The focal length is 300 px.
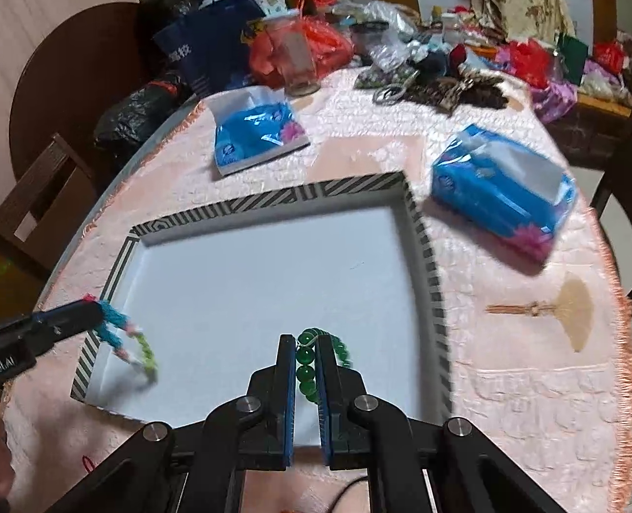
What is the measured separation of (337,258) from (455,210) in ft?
0.42

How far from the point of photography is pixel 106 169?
0.77m

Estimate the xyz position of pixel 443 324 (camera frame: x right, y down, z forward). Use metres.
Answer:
(0.081, 0.042, 0.174)

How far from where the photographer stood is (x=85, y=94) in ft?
2.41

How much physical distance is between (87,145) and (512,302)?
3.771 ft

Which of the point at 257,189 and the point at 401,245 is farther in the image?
the point at 257,189

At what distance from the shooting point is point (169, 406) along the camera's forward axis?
215 millimetres

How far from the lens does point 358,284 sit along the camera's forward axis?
24.8 centimetres

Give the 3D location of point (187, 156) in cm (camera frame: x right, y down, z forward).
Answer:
(-22.8, -18.3, 48.8)

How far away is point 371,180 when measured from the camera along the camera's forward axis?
27.8 centimetres

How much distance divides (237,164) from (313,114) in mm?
164

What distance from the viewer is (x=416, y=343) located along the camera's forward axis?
205 mm

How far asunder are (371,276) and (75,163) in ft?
3.25

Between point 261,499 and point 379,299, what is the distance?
0.585 feet

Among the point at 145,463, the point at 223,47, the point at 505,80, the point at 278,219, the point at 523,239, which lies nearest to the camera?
the point at 145,463

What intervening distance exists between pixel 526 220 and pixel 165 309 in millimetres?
347

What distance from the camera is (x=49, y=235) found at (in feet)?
2.04

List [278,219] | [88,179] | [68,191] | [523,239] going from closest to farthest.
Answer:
[523,239], [278,219], [68,191], [88,179]

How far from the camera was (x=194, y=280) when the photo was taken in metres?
0.29

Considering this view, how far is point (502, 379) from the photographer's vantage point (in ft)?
0.56

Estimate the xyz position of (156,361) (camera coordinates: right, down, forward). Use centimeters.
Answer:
(-15.1, 9.9, 24.5)

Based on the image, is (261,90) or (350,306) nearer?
(350,306)
